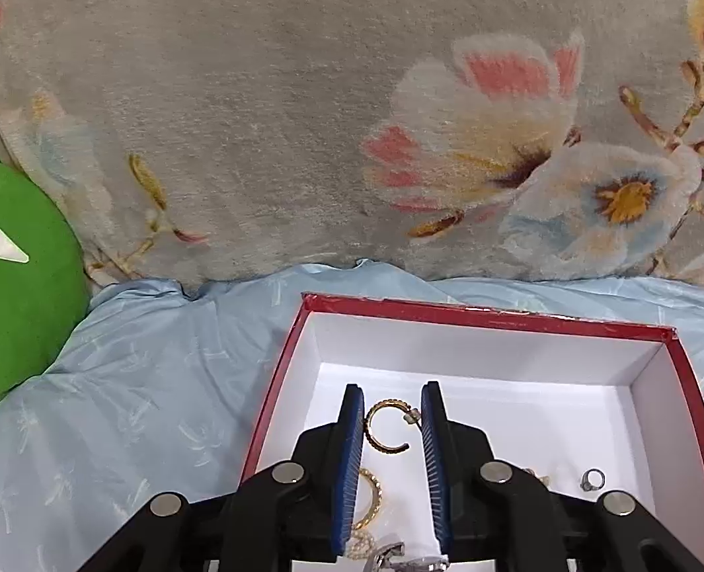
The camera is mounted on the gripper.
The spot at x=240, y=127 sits 0.32 meters from the camera.
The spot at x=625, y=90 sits 0.25 meters from the camera.
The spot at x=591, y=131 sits 0.29 meters from the camera.
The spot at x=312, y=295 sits 0.33 meters from the camera.
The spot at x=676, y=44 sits 0.20 meters from the camera.
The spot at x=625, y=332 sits 0.29 meters from the camera.
